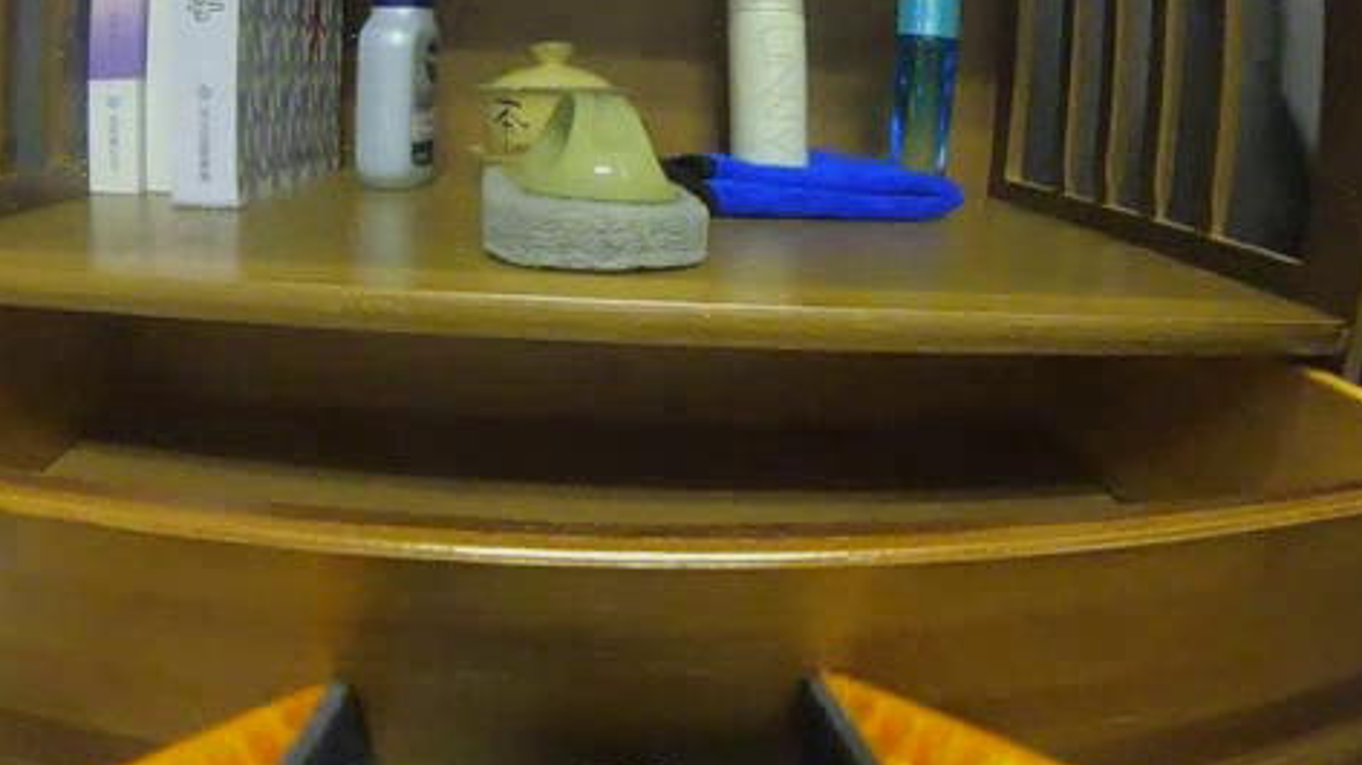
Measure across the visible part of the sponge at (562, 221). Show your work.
Physical size ≈ 7.1 cm
Opposite edges: (484, 212), (704, 240)
Size in pixels = √((704 − 484)² + (240 − 212)²) = 222 px
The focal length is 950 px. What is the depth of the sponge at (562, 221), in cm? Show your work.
Depth = focal length × physical size ÷ size in pixels = 950 × 7.1 ÷ 222 = 30.4 cm
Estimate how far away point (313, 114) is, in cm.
49.3
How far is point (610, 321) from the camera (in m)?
0.260
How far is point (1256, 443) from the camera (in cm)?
28.4
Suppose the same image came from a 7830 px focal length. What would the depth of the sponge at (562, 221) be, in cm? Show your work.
Depth = focal length × physical size ÷ size in pixels = 7830 × 7.1 ÷ 222 = 250.4 cm
